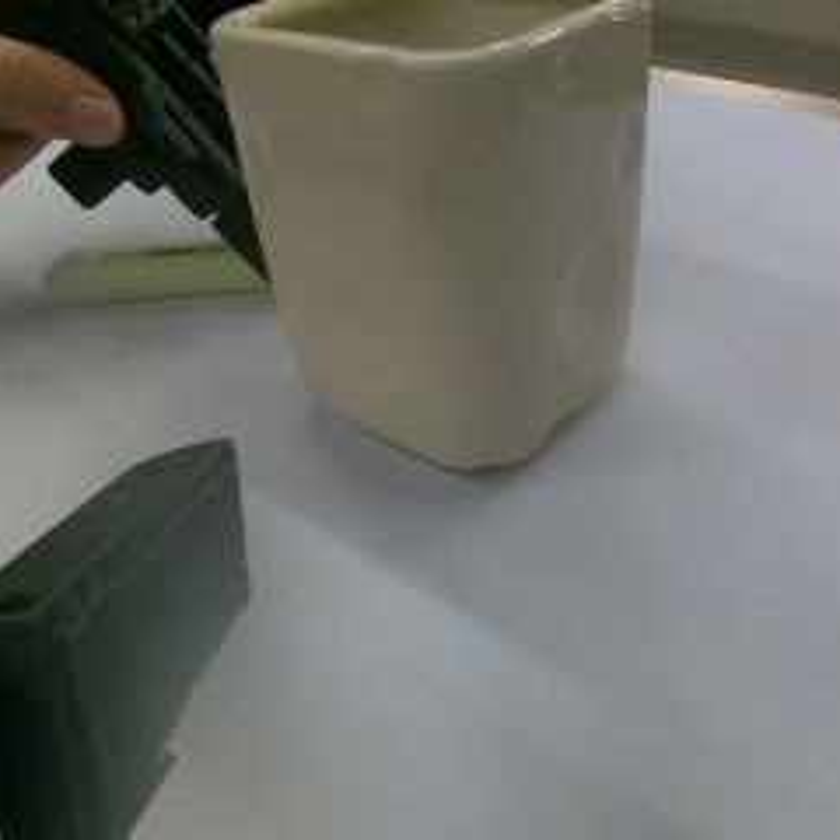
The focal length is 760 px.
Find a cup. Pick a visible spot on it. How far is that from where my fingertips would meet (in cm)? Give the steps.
Where the fingertips would meet: at (573, 463), depth ≈ 11.2 cm
Cup: at (439, 117), depth ≈ 13.9 cm
Ahead = object depth − fingertip depth = 13.9 − 11.2 = 2.7 cm
Right of the fingertips ≈ -2.2 cm
Down from the fingertips ≈ -6.2 cm
Distance = √(ahead² + right² + down²) = √(2.7² + (-2.2)² + (-6.2)²) = 7.1 cm
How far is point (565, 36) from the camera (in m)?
0.147
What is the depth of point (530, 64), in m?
0.142
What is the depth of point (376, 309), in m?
0.176
